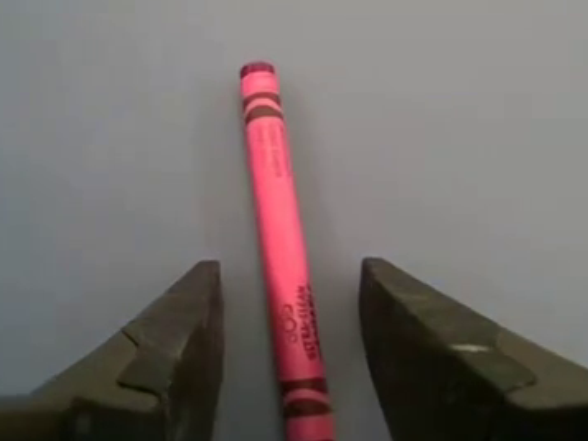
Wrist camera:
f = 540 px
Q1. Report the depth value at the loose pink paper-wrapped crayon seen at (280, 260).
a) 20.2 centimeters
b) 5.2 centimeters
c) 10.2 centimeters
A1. c

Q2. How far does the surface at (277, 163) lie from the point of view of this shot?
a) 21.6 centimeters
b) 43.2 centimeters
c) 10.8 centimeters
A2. c

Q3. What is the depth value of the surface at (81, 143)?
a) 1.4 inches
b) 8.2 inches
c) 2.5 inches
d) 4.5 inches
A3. d

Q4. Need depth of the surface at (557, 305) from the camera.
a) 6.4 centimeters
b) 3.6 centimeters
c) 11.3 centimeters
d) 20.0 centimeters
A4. c

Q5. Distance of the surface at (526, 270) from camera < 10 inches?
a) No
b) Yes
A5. b

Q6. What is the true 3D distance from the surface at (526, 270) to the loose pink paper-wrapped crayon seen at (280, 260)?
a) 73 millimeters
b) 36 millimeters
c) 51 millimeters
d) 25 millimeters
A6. c

